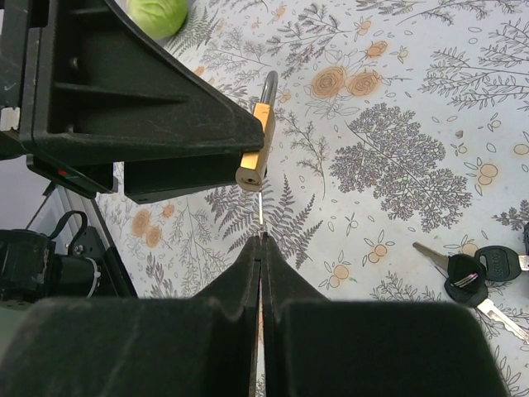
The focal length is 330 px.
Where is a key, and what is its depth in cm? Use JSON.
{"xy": [504, 265], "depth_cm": 19.6}
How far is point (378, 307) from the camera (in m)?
0.034
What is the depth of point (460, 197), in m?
0.237
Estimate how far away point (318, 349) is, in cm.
3.2
